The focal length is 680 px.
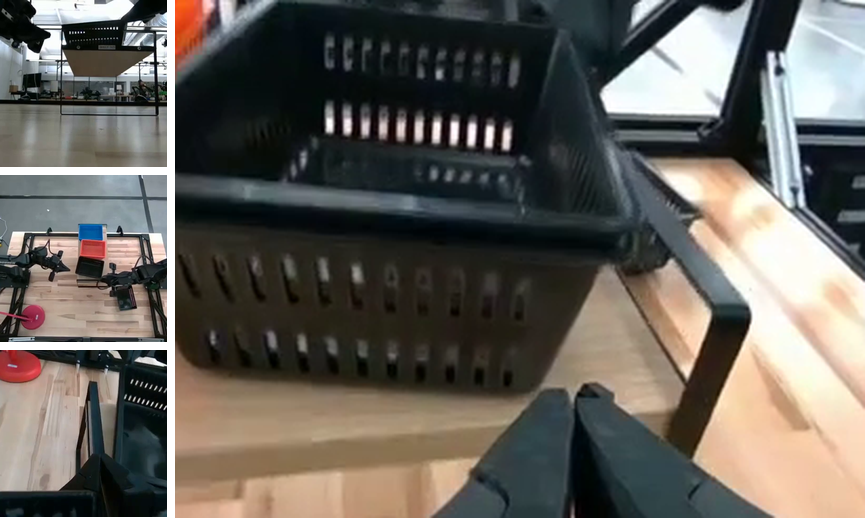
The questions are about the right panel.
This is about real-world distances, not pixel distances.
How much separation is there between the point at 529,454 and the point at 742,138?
0.68 metres

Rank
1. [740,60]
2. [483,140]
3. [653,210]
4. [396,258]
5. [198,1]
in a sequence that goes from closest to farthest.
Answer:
[396,258]
[653,210]
[198,1]
[483,140]
[740,60]

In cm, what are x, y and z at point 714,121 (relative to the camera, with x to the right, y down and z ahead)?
(20.1, -14.2, 71.5)

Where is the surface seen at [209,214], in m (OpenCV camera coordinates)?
(-0.060, -0.009, 0.132)

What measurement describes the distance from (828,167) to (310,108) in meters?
0.63

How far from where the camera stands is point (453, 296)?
0.15 meters

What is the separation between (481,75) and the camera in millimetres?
273

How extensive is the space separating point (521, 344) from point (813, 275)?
17.37 inches

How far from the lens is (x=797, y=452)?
0.37m

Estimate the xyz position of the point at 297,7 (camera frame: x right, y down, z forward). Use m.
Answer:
(-0.083, -0.094, 0.260)

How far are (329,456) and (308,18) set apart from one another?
17.6 cm

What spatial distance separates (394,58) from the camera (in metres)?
0.27

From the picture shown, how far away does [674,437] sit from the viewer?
180mm

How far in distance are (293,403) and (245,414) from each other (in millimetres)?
11

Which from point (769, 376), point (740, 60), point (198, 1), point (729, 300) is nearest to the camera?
point (729, 300)

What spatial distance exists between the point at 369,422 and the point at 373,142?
15.1cm

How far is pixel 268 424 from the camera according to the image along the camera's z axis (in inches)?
6.22

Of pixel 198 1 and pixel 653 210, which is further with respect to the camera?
pixel 198 1

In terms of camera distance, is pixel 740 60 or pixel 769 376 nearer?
pixel 769 376

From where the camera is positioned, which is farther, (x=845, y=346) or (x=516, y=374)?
(x=845, y=346)

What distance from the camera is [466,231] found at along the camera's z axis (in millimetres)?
135

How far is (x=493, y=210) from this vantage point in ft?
0.45

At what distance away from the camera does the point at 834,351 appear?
456 millimetres
